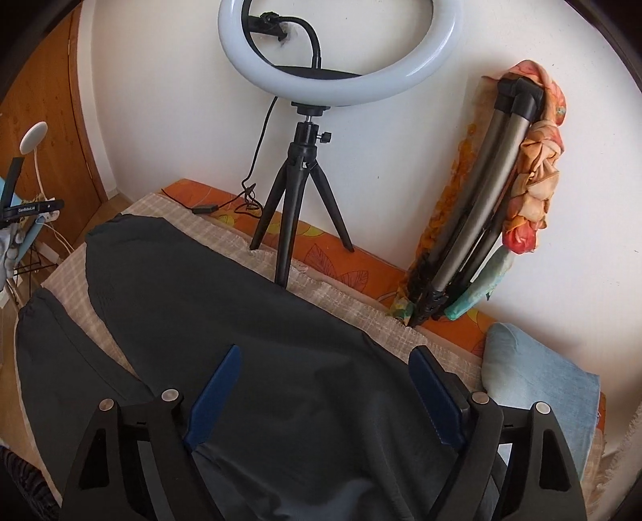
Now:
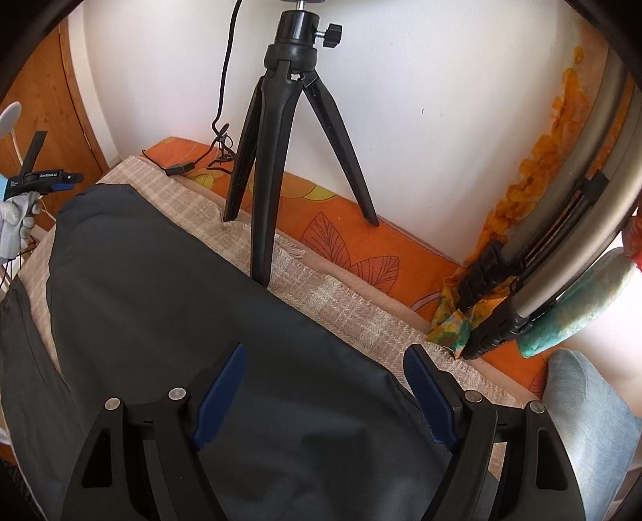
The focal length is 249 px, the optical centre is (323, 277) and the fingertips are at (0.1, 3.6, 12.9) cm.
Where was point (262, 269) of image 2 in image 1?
[283, 279]
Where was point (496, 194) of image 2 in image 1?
[423, 224]
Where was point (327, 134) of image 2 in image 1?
[321, 196]
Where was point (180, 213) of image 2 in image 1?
[214, 243]
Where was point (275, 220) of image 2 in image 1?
[291, 251]
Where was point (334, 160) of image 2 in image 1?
[324, 211]
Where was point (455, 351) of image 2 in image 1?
[404, 319]
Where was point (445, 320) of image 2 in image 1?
[397, 302]
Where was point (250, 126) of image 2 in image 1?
[276, 191]
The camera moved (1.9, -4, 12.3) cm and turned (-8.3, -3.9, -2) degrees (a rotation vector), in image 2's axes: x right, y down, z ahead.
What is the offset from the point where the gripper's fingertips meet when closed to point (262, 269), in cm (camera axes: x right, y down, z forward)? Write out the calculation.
Same point in image 1: (283, 279)
Lens distortion: small
Corrected for the turn = (283, 279) rotated by (8.3, 3.9, 2) degrees = (301, 242)
Shift in x = 301 - 262 = 39 px
Pixels from centre = 301 - 323 = -22 px
Depth = (focal length · move right - pixels from centre · move ahead) / shift = (249 · 1.9 - (-22) · 12.3) / 39 = (473.1 - (-270.6)) / 39 = 743.7 / 39 = 19.1 cm
Right of the camera = (x - centre x) · depth / focal length = (262 - 323) · 19.1 / 249 = -4.7 cm
Down from the camera = (y - centre y) · depth / focal length = (269 - 277) · 19.1 / 249 = -0.6 cm
Offset = (right, down, depth) - fingertips = (-4.7, -0.6, 19.1) - (0.1, 3.6, 12.9) = (-4.8, -4.2, 6.2) cm
Between the fingers? no
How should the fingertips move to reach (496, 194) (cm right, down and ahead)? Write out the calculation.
Same point in image 1: (423, 224)
Lens distortion: too large to triangulate
Depth ≈ 15.1 cm
Right of the camera ≈ 13.5 cm
Down from the camera ≈ -6.5 cm
Offset = (right, down, depth) - fingertips = (13.5, -6.5, 15.1) - (0.1, 3.6, 12.9) = (13.4, -10.1, 2.2) cm
Between the fingers? no
